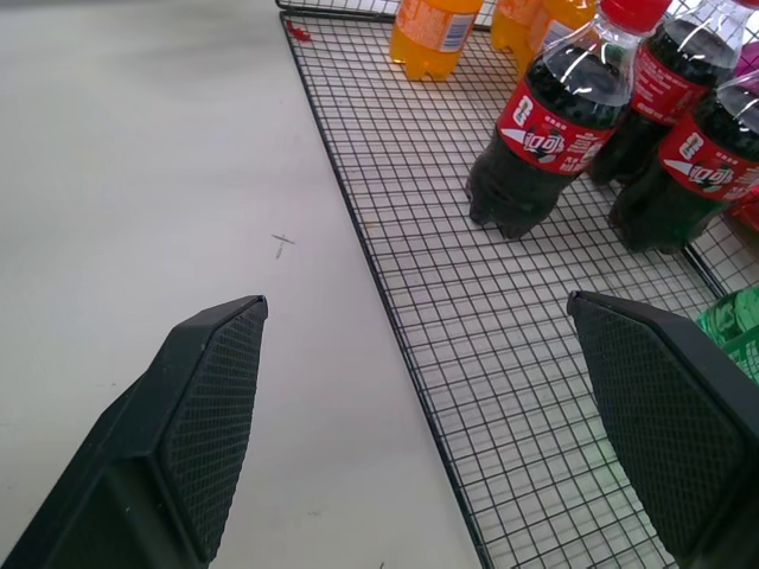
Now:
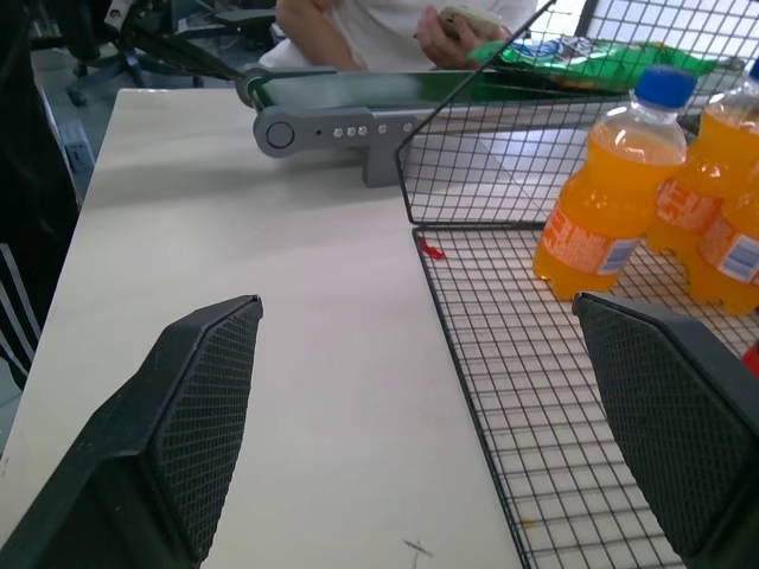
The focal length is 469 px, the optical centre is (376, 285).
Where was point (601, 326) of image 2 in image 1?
on the gripper
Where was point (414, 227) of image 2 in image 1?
[281, 10]
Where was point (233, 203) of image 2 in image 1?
out of view
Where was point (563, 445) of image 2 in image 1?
[401, 180]
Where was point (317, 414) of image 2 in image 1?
[194, 155]
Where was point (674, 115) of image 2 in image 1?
out of view
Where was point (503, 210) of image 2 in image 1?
[365, 1]
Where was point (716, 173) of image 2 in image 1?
out of view
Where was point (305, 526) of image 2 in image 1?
[190, 228]
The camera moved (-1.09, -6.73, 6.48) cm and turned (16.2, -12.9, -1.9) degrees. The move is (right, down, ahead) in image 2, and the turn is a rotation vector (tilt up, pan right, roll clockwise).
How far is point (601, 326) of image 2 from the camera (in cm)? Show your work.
In image 1: it moves with the camera, so can't triangulate
Estimated depth ≈ 8.9 cm
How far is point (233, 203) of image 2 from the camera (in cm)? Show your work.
In image 1: out of view, so can't triangulate
Estimated depth ≈ 39.2 cm
